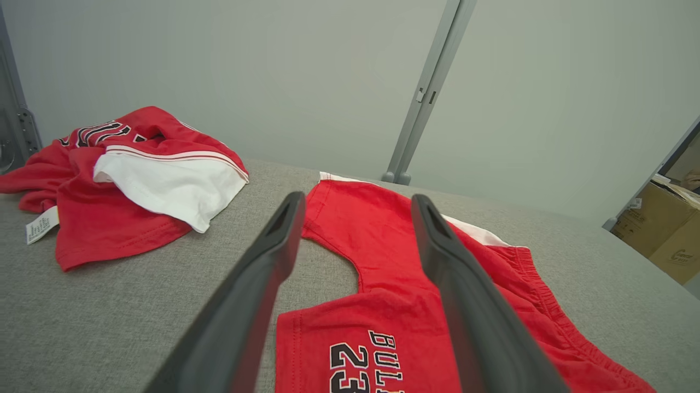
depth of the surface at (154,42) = 19 in
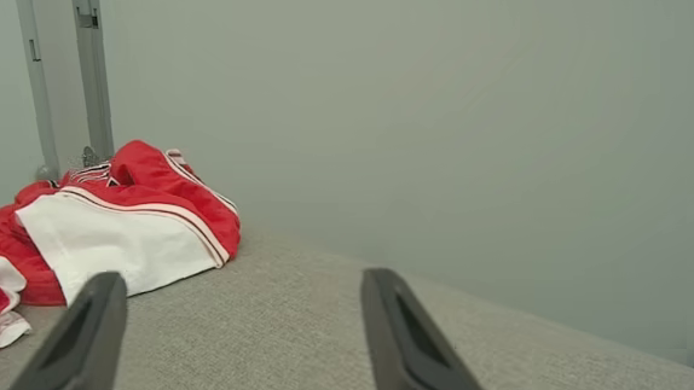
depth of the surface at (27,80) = 29 in
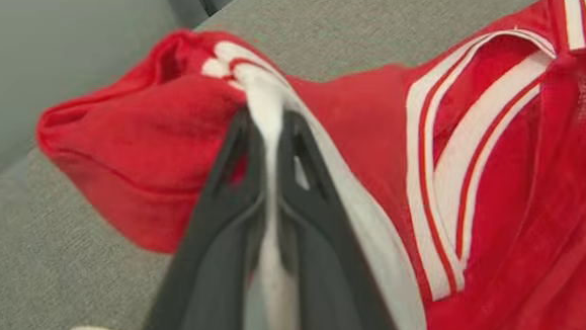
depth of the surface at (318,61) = 12 in
